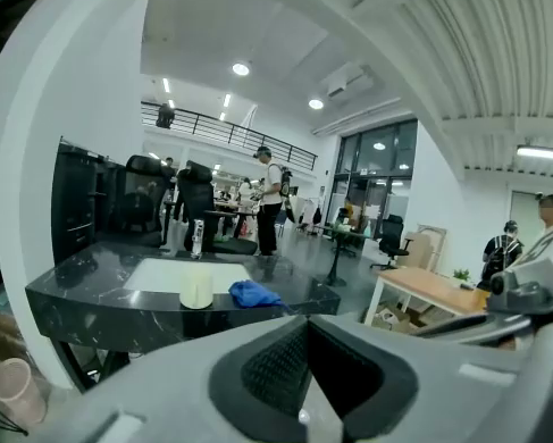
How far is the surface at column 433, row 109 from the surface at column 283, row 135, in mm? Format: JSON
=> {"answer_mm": 5839}
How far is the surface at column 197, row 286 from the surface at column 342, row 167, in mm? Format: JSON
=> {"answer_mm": 7081}
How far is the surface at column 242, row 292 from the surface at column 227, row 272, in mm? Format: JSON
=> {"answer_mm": 263}
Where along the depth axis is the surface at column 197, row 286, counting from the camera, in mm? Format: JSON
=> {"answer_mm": 381}
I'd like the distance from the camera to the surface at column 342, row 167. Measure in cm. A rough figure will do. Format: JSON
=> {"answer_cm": 644}
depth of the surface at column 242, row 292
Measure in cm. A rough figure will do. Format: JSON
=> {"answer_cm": 47}
